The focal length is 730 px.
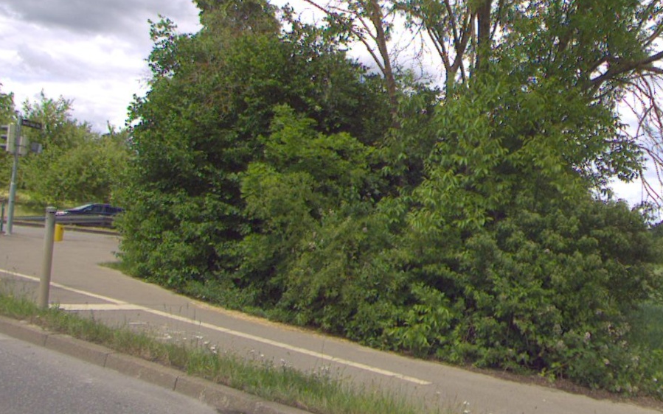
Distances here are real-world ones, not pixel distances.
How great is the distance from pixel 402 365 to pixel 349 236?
2.73 metres

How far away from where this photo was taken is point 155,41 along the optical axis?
1696cm

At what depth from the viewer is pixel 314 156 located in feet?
43.0

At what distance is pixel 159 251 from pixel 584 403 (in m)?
9.34

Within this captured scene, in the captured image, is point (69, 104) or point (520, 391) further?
point (69, 104)

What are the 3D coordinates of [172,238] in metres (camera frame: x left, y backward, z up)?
(3.19, -15.52, -0.64)

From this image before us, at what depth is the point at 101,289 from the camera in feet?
45.8

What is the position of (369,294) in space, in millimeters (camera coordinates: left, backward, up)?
(-626, -11936, -1386)

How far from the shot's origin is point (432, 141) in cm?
1475

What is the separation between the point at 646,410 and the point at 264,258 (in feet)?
21.7

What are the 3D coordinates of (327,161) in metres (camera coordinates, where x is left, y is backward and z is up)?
(0.03, -13.24, 0.77)

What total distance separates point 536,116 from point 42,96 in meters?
49.8

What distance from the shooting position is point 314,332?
486 inches

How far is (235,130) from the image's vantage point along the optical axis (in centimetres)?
1575

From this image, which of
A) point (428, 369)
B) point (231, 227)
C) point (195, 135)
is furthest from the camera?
point (195, 135)

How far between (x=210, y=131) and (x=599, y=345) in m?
9.46

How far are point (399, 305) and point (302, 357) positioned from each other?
247 cm

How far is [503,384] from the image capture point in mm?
9791

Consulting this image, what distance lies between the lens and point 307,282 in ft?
40.2

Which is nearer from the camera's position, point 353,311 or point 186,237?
point 353,311

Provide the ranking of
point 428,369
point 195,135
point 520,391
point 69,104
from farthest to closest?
point 69,104, point 195,135, point 428,369, point 520,391

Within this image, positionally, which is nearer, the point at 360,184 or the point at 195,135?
the point at 360,184

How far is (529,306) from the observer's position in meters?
10.7
